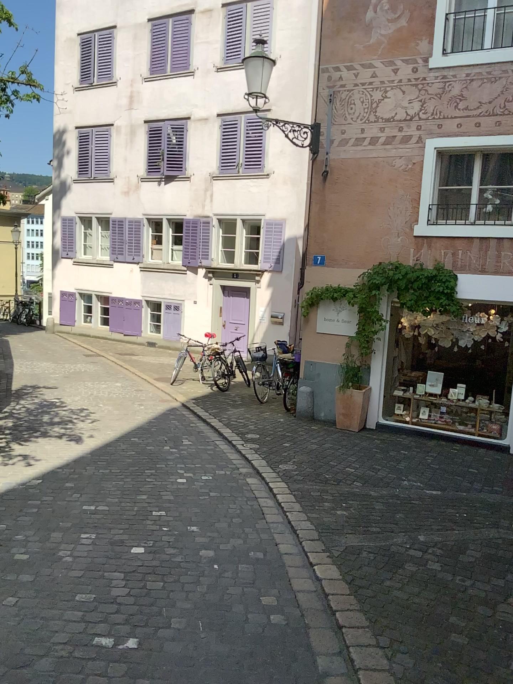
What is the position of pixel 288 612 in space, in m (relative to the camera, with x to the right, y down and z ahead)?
(0.16, 1.44, 3.01)

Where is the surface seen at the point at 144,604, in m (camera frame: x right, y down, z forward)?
(-0.59, 1.37, 2.95)

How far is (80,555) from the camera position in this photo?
11.4 ft

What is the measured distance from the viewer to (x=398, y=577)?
3.47 metres

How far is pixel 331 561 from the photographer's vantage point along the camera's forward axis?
367 cm

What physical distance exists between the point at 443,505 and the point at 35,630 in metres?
3.43

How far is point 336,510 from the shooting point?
15.3 feet

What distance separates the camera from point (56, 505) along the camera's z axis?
436 centimetres

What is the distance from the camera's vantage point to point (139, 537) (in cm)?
386

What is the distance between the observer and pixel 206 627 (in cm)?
278

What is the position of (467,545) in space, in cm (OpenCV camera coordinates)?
(147, 144, 398)

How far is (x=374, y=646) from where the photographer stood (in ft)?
8.84

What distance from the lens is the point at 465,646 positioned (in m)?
2.76

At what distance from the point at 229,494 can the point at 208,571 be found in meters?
1.56
